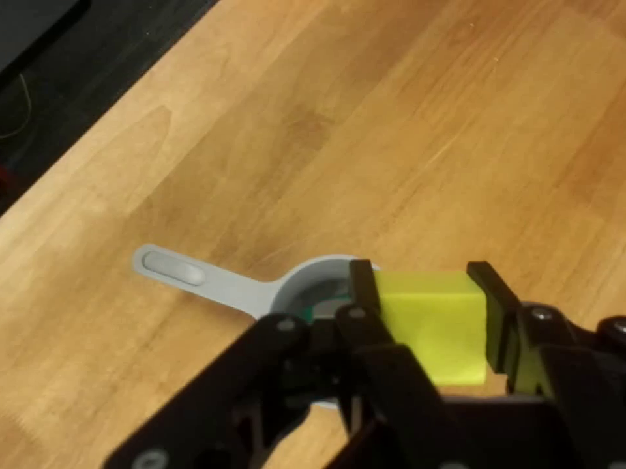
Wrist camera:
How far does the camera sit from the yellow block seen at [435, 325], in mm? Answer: Looks like 148mm.
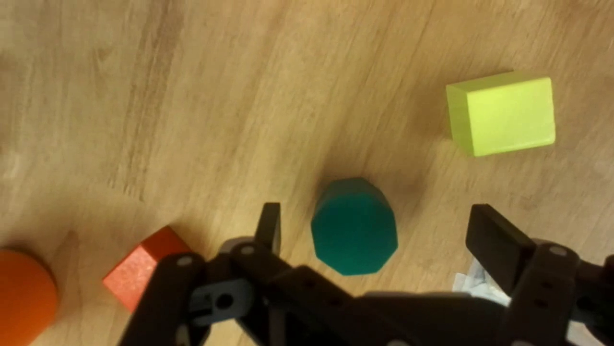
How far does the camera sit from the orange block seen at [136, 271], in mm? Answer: Looks like 177mm.
